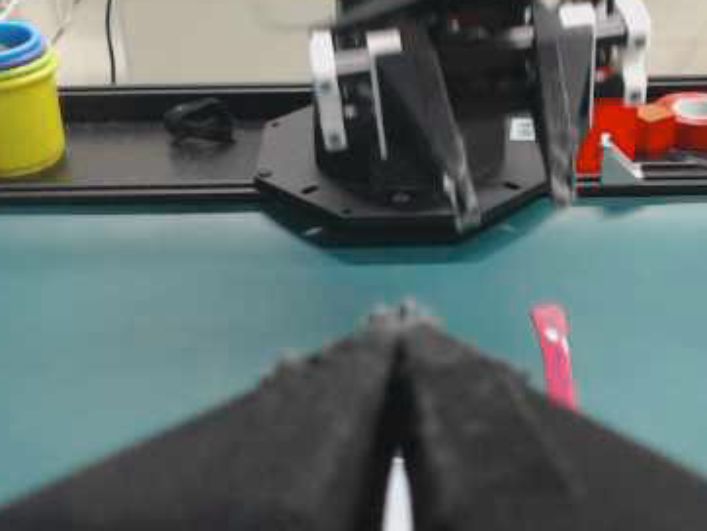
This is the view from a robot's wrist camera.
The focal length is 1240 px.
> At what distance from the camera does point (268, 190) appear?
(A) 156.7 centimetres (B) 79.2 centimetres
(B) 79.2 centimetres
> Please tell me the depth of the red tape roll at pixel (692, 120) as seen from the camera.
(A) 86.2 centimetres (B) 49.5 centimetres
(A) 86.2 centimetres
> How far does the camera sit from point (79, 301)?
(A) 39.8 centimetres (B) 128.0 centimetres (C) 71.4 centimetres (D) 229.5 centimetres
(C) 71.4 centimetres
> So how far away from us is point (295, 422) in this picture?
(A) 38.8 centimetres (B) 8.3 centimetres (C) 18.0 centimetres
(B) 8.3 centimetres
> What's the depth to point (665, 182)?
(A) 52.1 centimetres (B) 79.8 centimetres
(B) 79.8 centimetres
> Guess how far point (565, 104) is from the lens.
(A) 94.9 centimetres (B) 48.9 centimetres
(B) 48.9 centimetres
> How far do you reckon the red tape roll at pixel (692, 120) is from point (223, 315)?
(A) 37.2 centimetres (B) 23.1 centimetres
(A) 37.2 centimetres
